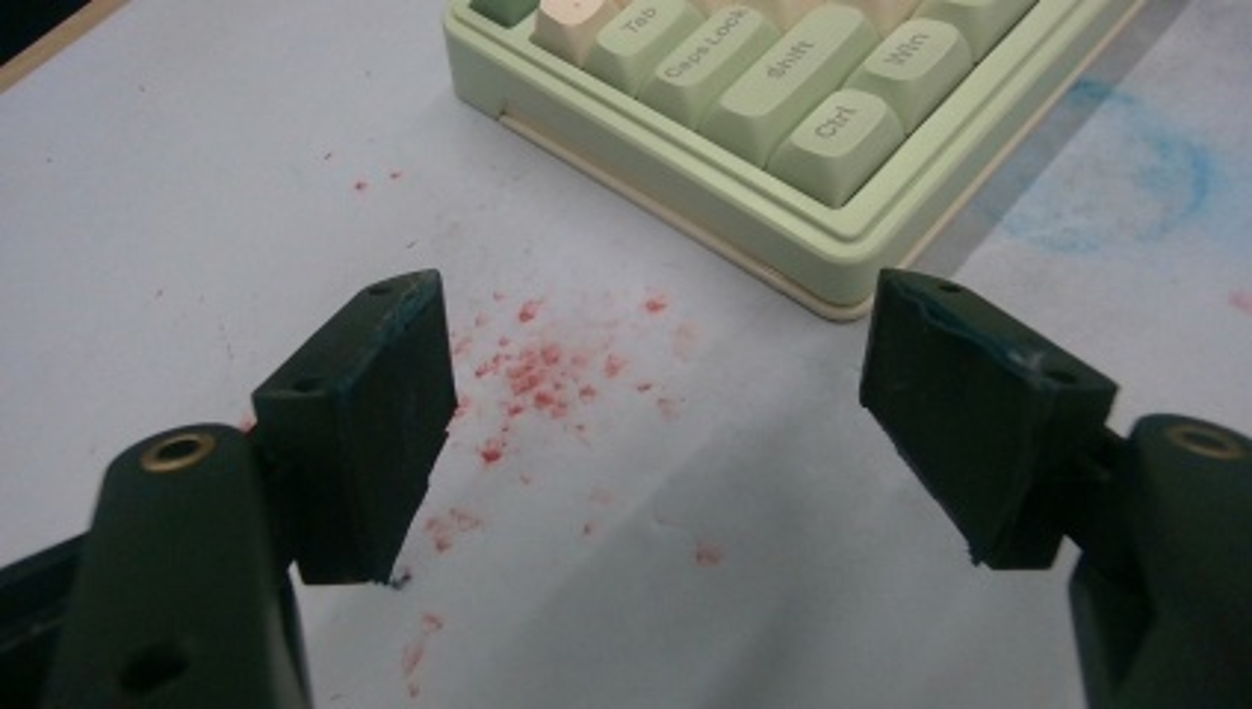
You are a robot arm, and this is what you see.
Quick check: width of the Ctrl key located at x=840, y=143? 2.2 centimeters
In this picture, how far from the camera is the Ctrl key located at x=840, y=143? 12.2 centimeters
